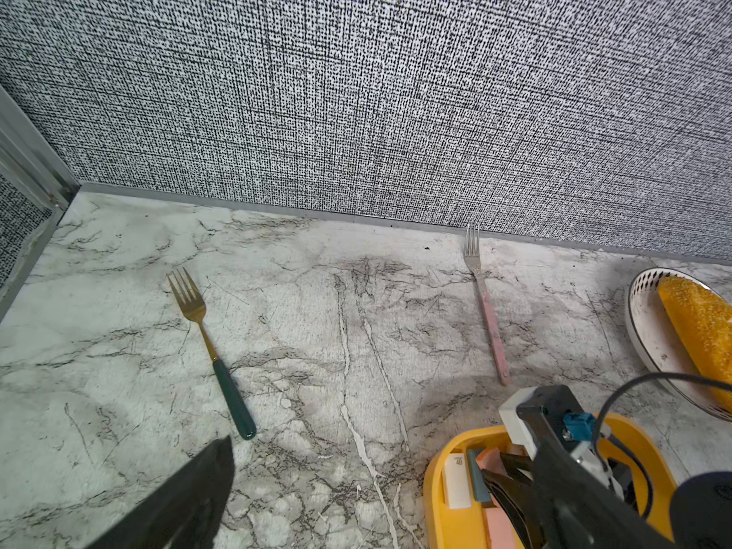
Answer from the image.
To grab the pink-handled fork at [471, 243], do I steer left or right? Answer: right
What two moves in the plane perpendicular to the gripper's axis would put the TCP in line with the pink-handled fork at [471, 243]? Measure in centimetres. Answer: right: 14 cm, down: 7 cm
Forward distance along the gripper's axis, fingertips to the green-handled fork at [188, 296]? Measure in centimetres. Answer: about 24 cm
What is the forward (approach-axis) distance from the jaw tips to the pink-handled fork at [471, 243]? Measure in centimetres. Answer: about 37 cm
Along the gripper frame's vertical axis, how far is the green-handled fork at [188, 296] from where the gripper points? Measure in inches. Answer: down: 3 in
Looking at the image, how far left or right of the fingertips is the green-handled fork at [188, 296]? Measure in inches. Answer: left: 8 in
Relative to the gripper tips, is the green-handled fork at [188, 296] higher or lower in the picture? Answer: higher
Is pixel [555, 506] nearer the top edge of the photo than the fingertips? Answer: no
